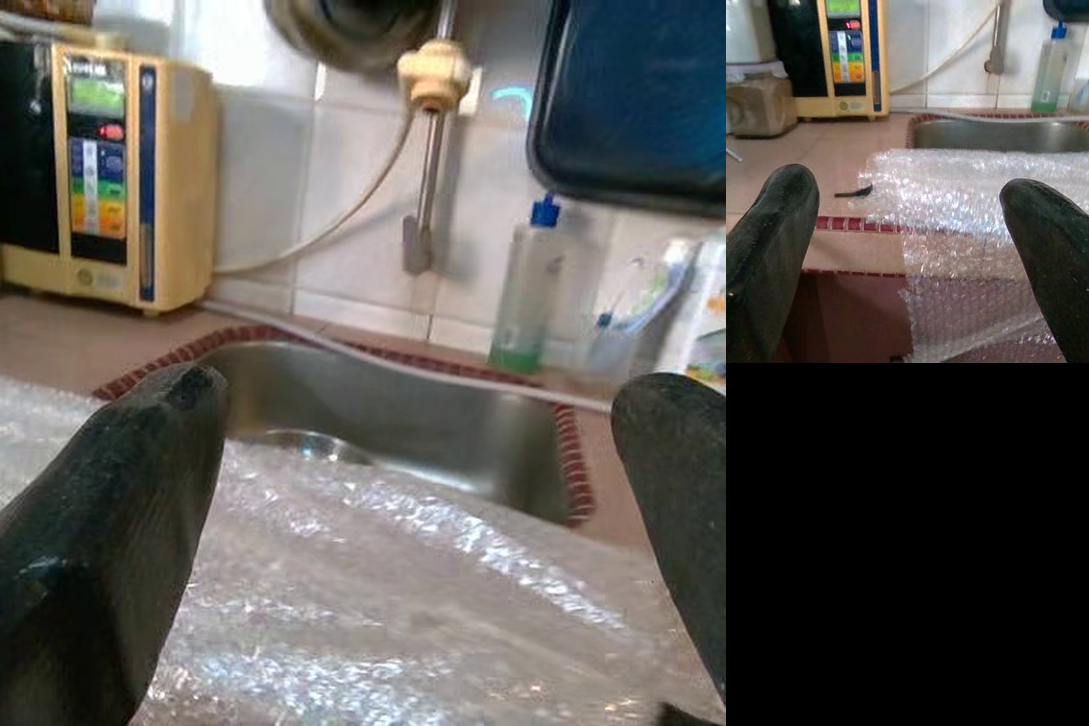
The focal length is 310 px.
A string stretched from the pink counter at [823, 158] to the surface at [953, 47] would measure 47.9 cm.
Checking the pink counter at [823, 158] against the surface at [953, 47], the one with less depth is the pink counter at [823, 158].
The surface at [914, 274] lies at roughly 33.2 cm from the camera.
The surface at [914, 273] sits 33.3 cm from the camera.
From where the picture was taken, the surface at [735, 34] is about 54.3 cm away.
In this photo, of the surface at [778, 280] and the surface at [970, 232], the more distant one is the surface at [970, 232].
